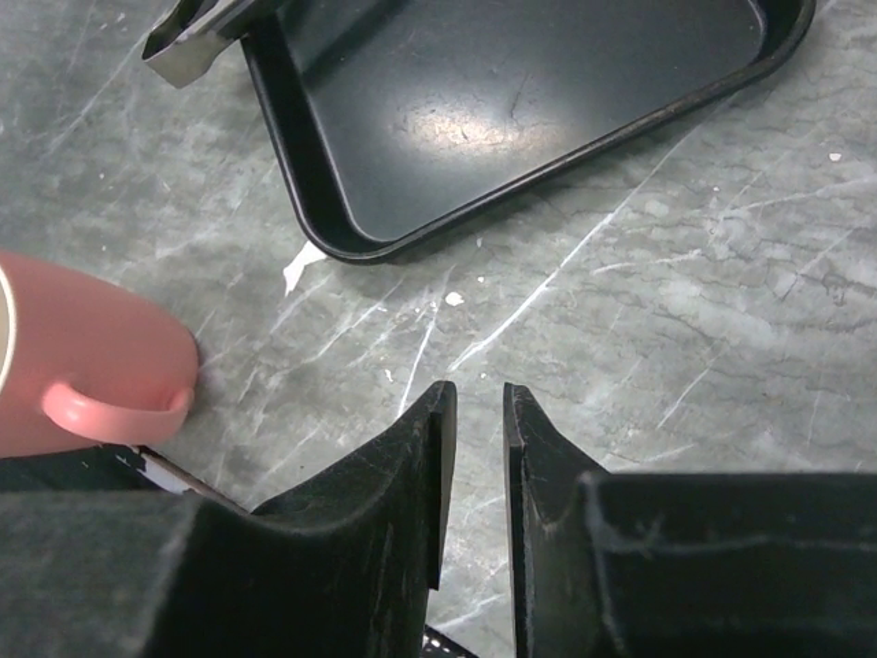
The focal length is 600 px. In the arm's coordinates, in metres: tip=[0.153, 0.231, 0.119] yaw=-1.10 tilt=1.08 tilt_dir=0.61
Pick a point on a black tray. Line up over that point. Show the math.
Black tray: pixel (440, 99)
Spot straight below the gripper: (557, 417)
Gap right in the picture: about -0.053 m
Gap up in the picture: about 0.155 m
Picture right, in the arm's axes = (cos(yaw), sin(yaw)) = (cos(-1.10), sin(-1.10)) = (0.454, -0.891)
Picture up, in the arm's axes = (-sin(yaw), cos(yaw)) = (0.891, 0.454)
Move = gap right * picture right + gap up * picture up = -0.053 * (0.454, -0.891) + 0.155 * (0.891, 0.454) = (0.114, 0.118) m
Goal = tip + move = (0.153, 0.231) + (0.114, 0.118) = (0.267, 0.349) m
Length of the move = sqrt(0.114^2 + 0.118^2) = 0.164 m
Lined up to begin with (within 0.02 m)? 0.164 >= 0.02, so no
